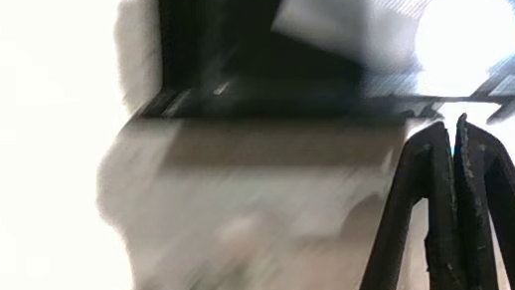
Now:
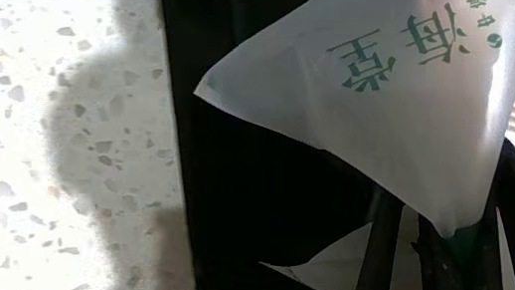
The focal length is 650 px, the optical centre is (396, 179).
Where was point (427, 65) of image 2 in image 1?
out of view
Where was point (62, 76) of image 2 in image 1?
out of view
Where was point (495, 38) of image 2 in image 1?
out of view
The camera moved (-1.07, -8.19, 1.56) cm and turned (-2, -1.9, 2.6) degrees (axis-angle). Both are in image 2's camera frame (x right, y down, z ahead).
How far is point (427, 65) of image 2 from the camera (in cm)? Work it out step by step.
Match in image 1: out of view, so can't triangulate
Estimated depth ≈ 10.1 cm
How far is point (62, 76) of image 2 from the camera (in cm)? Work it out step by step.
Match in image 1: out of view, so can't triangulate
Estimated depth ≈ 16.5 cm
